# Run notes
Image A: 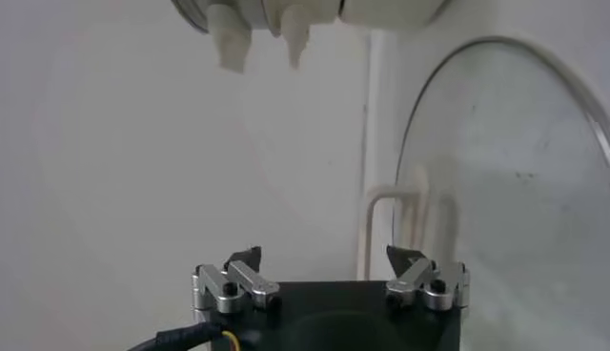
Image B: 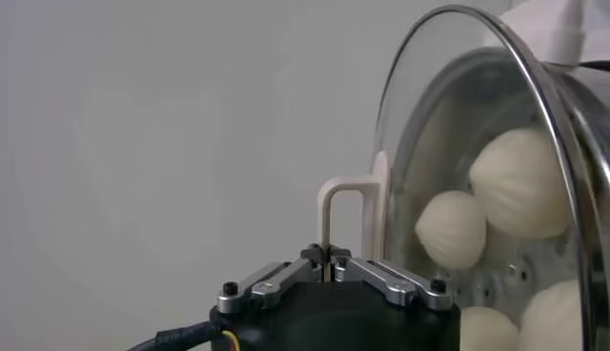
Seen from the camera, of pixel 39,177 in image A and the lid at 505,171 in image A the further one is pixel 39,177 in image A.
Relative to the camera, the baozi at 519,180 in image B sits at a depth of 7.9 inches.
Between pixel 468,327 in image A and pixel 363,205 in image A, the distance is 15.3 inches.
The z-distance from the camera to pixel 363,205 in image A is 23.8 inches.
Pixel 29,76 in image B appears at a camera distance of 20.9 inches.
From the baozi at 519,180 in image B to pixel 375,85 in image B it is 14.6 inches.
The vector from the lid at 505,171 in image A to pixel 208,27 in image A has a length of 9.7 inches.
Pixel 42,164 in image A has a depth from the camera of 25.1 inches.
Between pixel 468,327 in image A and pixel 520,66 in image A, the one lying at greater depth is pixel 468,327 in image A.
